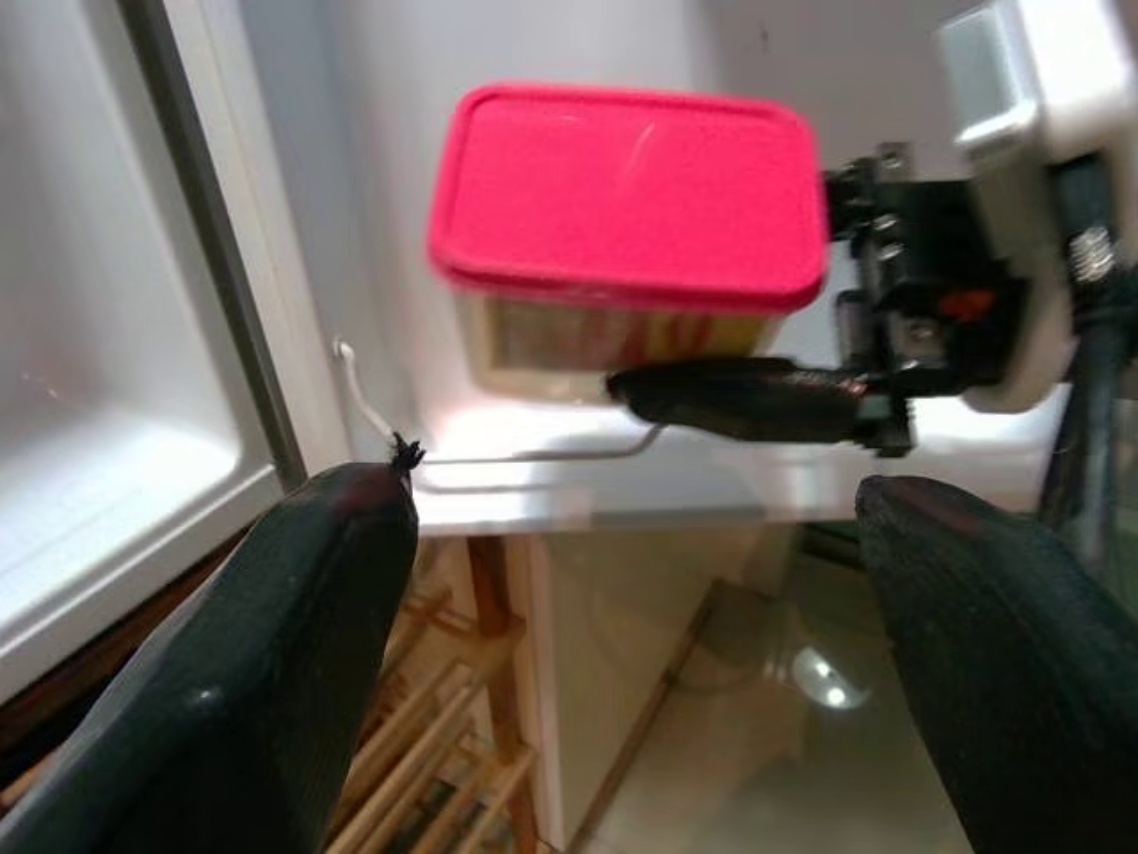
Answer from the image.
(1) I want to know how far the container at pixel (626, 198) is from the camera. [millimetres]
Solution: roughly 172 millimetres
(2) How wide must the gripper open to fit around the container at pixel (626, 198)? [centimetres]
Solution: roughly 9.3 centimetres
